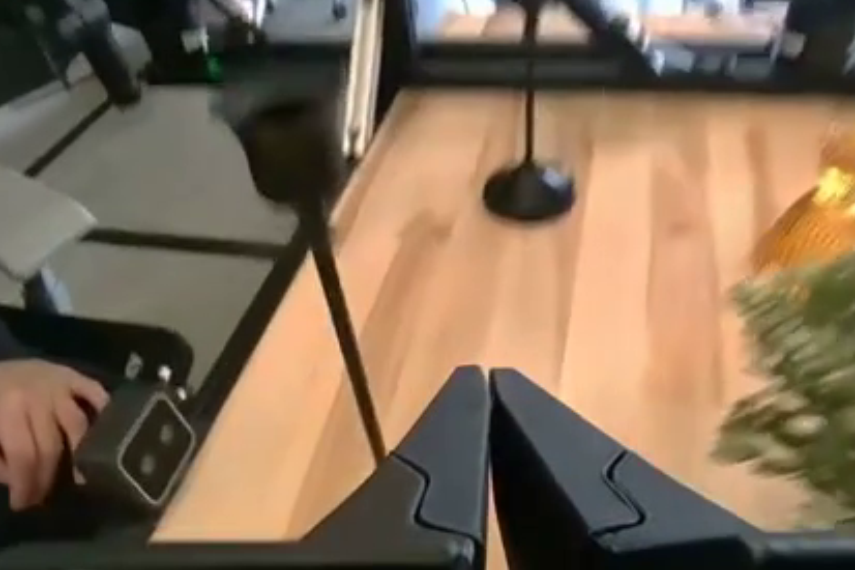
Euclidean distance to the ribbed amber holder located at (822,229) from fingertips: 375 mm
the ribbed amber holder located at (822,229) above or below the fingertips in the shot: above
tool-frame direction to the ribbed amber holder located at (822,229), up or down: down
